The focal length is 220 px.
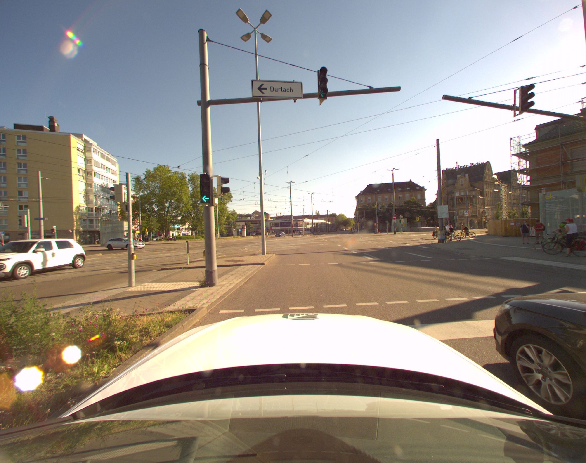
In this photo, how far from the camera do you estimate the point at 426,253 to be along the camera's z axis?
14228 mm

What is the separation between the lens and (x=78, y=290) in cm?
669

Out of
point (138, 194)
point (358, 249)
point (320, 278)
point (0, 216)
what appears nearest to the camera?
point (320, 278)

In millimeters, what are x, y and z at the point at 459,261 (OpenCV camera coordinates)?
(7754, 1486, 10489)

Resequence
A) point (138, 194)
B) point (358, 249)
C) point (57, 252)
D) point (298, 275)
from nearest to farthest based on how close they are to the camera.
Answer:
1. point (298, 275)
2. point (57, 252)
3. point (358, 249)
4. point (138, 194)

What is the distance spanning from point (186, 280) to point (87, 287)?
3.02 metres

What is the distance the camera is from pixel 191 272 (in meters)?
8.82

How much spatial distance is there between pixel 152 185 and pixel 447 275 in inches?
2627

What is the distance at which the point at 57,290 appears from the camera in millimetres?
6699

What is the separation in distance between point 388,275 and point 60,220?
208ft

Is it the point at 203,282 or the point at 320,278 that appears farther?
the point at 320,278

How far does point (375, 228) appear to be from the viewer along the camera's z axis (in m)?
77.1

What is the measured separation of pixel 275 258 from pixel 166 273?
5.54 meters

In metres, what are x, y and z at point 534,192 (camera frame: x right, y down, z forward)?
(28.54, -4.43, 26.32)

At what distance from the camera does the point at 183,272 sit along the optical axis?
8.84m

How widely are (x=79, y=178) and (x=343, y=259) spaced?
207 feet

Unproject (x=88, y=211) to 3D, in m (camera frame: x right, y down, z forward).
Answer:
(-47.02, -4.27, 49.33)

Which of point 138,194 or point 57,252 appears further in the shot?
point 138,194

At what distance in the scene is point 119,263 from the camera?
12.6 metres

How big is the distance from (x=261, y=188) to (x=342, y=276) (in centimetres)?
847

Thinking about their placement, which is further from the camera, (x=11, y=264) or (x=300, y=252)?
(x=300, y=252)

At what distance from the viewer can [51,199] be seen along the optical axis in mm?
44120

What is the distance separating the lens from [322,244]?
22.7 m
